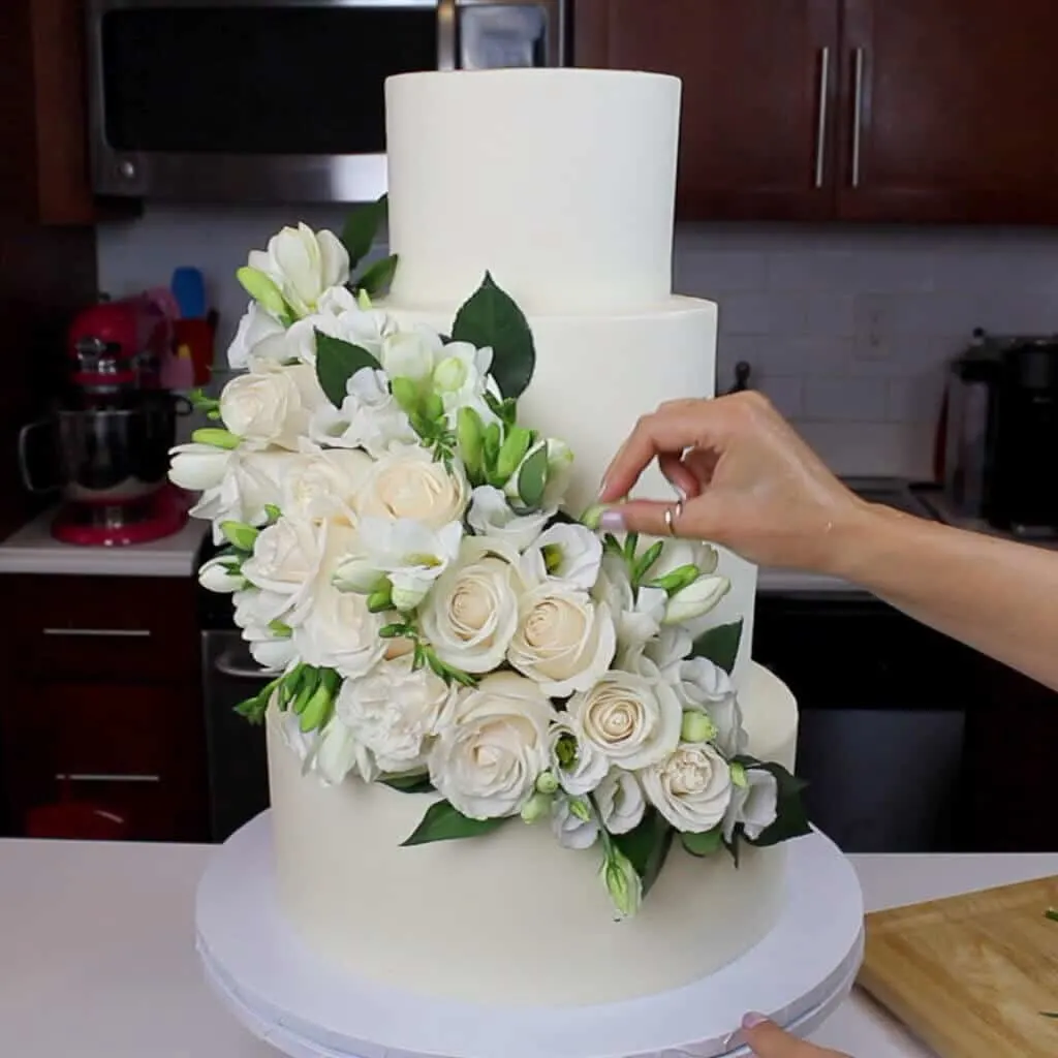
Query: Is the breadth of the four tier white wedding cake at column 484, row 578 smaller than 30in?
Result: Yes.
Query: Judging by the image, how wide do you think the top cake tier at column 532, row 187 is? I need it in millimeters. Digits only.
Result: 161
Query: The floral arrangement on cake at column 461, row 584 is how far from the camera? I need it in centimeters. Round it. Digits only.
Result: 112
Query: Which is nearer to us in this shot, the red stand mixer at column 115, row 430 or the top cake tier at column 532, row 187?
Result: top cake tier
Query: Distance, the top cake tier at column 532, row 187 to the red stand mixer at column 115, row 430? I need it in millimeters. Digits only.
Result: 1451
